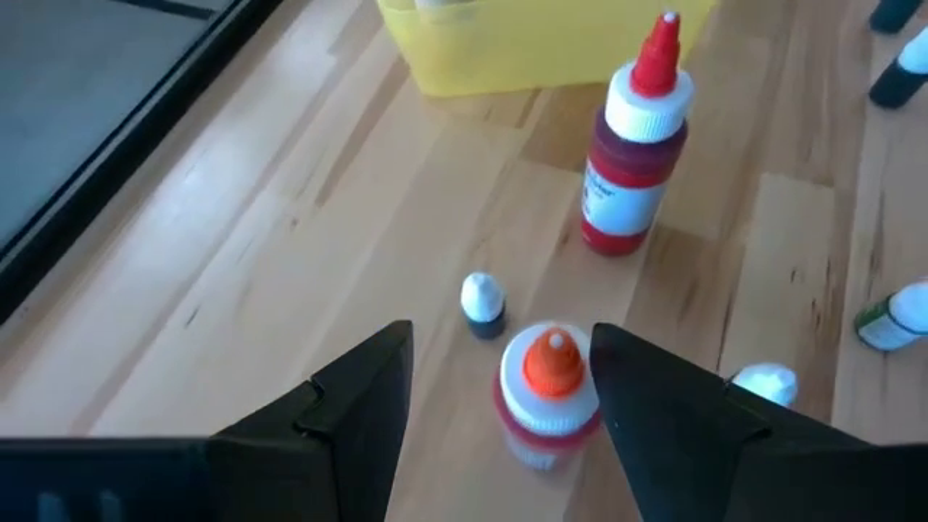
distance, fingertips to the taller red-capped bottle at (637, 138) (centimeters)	10.2
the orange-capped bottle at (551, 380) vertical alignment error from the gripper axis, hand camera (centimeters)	1.3 down
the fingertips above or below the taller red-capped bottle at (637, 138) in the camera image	below
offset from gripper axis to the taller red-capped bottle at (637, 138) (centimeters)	5.1 to the right, then 4.1 up
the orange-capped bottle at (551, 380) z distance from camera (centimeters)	12.0
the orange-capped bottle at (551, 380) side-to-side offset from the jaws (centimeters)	1.1 to the right
